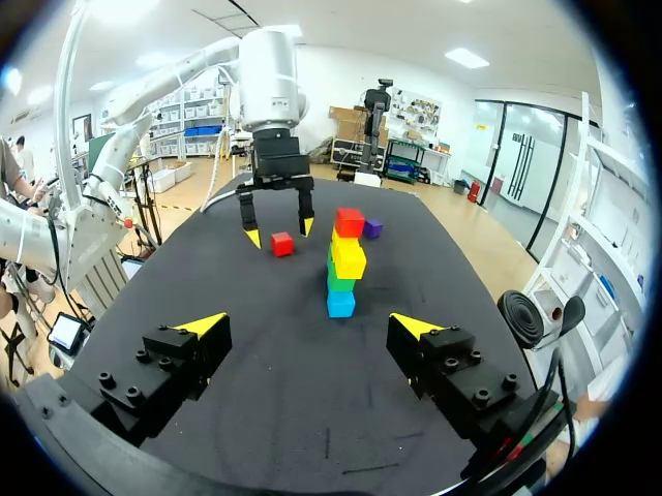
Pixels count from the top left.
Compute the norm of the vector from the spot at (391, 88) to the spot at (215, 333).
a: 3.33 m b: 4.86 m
b: 4.86 m
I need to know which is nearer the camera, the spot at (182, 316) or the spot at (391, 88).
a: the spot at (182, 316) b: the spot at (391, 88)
a: the spot at (182, 316)
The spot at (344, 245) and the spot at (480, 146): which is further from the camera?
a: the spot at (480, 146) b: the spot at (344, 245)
a: the spot at (480, 146)
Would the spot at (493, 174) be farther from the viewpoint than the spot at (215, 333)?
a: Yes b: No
a: Yes
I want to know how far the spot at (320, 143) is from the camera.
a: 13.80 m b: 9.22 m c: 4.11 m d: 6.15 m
c: 4.11 m
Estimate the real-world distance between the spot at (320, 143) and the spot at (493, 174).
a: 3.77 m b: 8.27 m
a: 3.77 m
